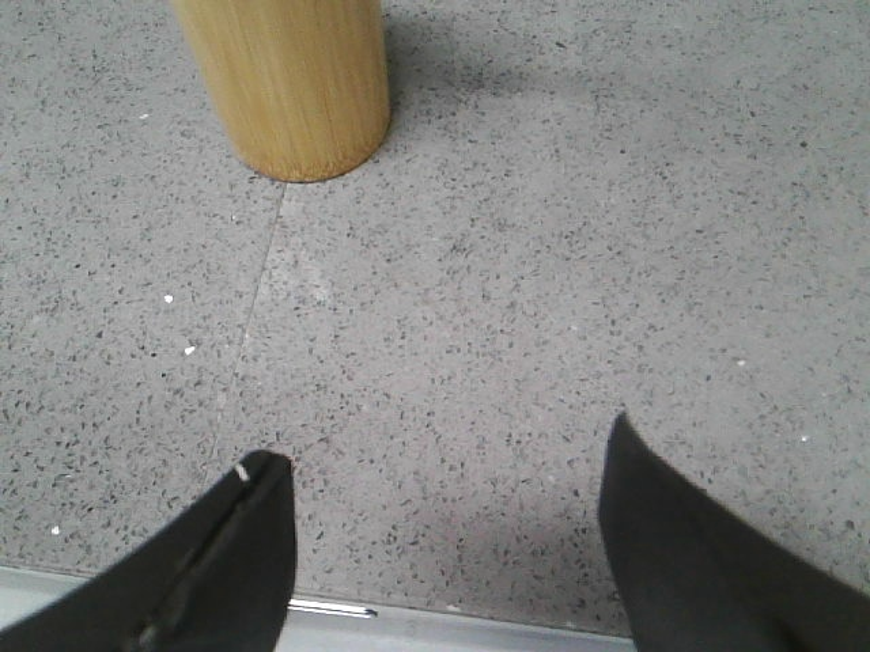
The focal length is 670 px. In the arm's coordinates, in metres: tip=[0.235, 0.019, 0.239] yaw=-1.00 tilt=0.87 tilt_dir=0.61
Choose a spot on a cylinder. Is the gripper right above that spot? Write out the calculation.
Cylinder: at (294, 68)
Where the gripper would land: (466, 588)
Error right in the picture ≈ -0.058 m
Error up in the picture ≈ 0.178 m
Picture right, in the arm's axes = (cos(yaw), sin(yaw)) = (cos(-1.00), sin(-1.00)) = (0.540, -0.841)
Picture up, in the arm's axes = (-sin(yaw), cos(yaw)) = (0.841, 0.540)
Move = error right × picture right + error up × picture up = -0.058 × (0.540, -0.841) + 0.178 × (0.841, 0.540) = (0.118, 0.145) m
Target = tip + move = (0.235, 0.019) + (0.118, 0.145) = (0.353, 0.164) m
Distance to move = √(0.118² + 0.145²) = 0.187 m
Lined up (within 0.02 m)? 0.187 ≥ 0.02, so no
